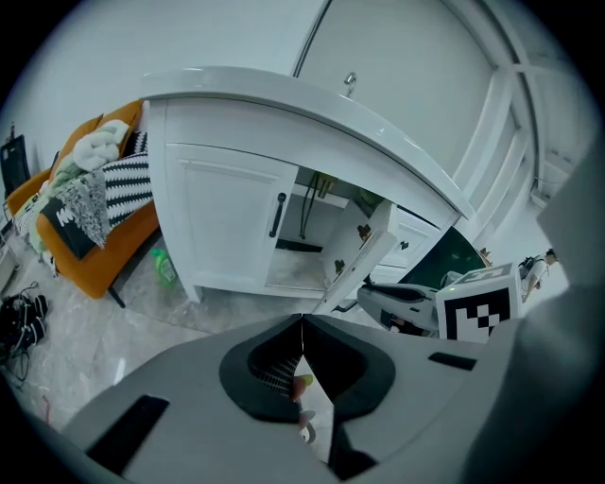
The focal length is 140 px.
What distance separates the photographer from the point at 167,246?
1.136 feet

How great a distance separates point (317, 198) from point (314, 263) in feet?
1.150

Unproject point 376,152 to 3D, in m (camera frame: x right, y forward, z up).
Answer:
(0.163, 0.259, 0.197)

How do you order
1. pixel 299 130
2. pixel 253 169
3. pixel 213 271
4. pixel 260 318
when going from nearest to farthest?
pixel 299 130 → pixel 253 169 → pixel 213 271 → pixel 260 318

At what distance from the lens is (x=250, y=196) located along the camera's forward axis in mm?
299

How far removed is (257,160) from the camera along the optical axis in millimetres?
252

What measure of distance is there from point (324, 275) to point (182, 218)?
0.600m

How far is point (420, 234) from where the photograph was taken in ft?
1.414

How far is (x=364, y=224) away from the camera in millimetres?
469

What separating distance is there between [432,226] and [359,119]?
468 mm

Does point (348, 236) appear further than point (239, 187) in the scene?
Yes

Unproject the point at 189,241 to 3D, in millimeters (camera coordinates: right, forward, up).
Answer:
(-324, 353, 4)

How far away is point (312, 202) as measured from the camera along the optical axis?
749 mm

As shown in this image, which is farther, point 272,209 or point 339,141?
point 272,209

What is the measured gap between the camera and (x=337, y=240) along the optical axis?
2.096 ft

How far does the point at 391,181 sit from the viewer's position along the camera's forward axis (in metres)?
0.303

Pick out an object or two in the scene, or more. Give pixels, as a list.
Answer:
- cabinet (308,241)

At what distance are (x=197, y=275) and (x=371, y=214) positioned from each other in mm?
658
